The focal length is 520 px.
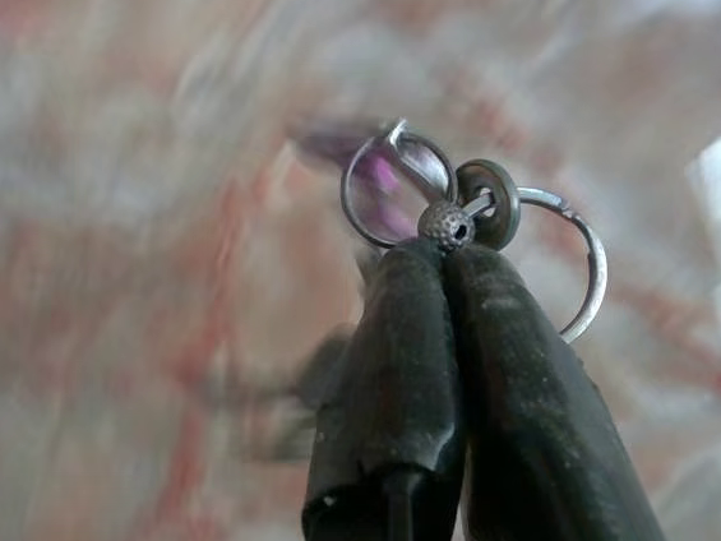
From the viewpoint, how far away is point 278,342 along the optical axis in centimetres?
30.7

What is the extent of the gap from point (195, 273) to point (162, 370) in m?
0.079

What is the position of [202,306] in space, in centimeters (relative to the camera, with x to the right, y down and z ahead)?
(-9.5, 2.1, 31.0)

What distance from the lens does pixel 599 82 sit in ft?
0.714

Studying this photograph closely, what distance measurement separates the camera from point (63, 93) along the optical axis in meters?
0.281

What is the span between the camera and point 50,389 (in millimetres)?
371

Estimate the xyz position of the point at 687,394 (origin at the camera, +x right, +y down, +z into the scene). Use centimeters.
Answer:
(17.2, 6.6, 26.4)

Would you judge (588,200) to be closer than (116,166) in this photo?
Yes

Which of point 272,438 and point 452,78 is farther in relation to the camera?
point 272,438

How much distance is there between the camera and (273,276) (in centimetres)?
29.1

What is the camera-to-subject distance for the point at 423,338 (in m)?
0.062

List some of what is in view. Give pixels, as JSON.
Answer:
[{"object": "key ring", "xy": [480, 222]}]

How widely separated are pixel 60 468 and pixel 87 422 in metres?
0.061

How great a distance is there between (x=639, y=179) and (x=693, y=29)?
62 millimetres

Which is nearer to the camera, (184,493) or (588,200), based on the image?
(588,200)

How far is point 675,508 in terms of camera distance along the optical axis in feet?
0.952

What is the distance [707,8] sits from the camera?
199 millimetres

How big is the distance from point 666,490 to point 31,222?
40.9 centimetres
